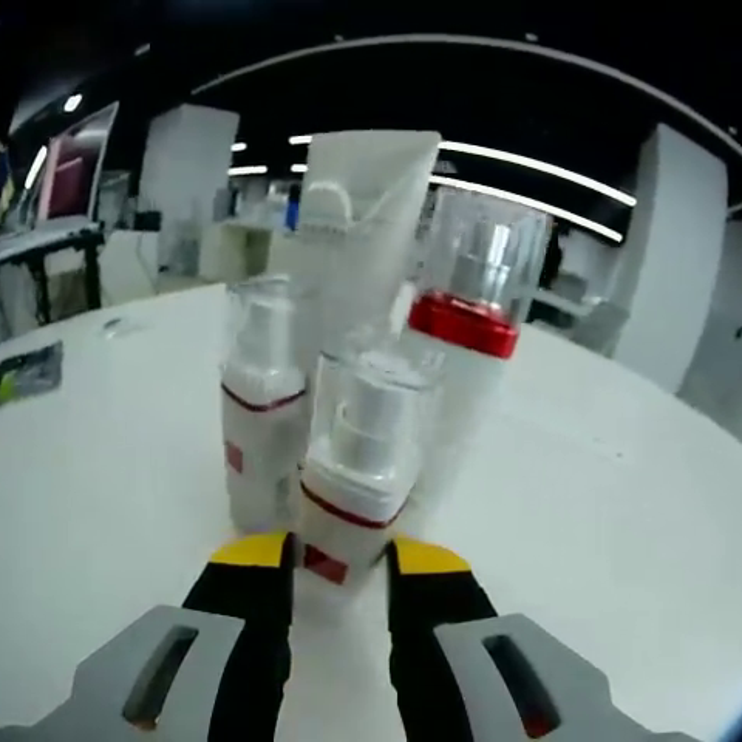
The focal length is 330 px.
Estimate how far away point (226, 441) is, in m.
0.131
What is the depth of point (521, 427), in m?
0.293
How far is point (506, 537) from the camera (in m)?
0.171
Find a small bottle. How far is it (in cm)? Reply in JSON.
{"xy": [365, 441], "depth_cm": 7.9}
